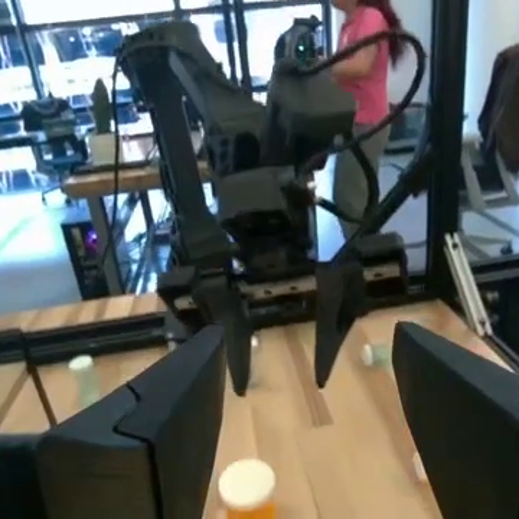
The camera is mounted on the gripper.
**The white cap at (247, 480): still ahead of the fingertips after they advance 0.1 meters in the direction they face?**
Yes.

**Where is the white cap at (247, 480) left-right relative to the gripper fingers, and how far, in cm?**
Left 2.6 centimeters.

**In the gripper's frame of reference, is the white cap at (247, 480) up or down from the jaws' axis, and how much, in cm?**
Down 23.6 centimeters.

